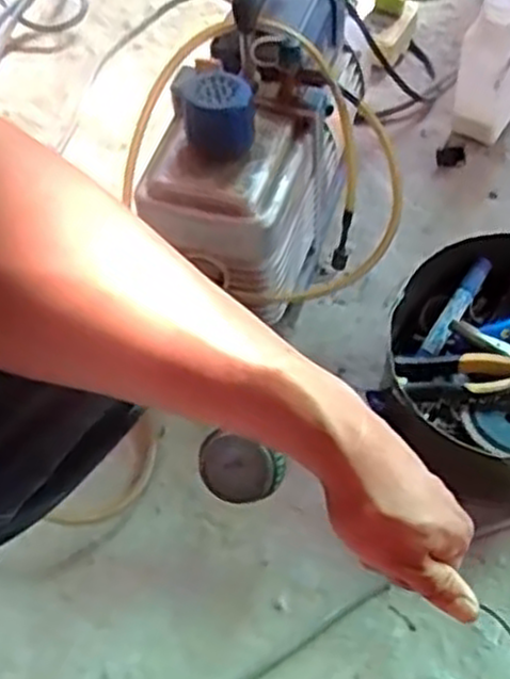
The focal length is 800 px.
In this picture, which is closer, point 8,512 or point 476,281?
point 8,512

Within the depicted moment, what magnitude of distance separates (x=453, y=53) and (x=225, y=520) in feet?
2.57

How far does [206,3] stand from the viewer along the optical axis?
3.903ft

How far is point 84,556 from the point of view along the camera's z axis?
695 millimetres

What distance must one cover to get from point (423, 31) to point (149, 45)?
367mm

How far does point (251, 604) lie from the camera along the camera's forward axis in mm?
646

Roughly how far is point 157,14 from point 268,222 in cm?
59.6

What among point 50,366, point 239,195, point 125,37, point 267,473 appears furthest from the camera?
point 125,37

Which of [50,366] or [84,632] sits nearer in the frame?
[50,366]

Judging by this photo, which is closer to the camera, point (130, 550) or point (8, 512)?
point (8, 512)

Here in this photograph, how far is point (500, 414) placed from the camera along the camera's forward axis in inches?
26.34

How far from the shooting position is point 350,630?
2.013 ft

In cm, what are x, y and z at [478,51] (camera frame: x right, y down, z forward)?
(25.0, -30.9, 92.3)

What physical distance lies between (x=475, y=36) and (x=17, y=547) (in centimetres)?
70.9

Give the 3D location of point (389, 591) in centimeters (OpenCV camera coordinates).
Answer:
(10.9, 20.7, 62.4)

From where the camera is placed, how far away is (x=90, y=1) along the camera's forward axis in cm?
119.4

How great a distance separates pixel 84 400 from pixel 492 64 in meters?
0.70

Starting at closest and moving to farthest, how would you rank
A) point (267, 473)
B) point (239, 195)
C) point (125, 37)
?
point (267, 473), point (239, 195), point (125, 37)

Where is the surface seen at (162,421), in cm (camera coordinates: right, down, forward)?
(-8.2, 7.9, 75.1)

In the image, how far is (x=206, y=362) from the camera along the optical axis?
381mm

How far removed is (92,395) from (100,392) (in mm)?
13

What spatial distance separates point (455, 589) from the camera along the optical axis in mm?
425

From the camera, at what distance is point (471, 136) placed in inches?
39.18
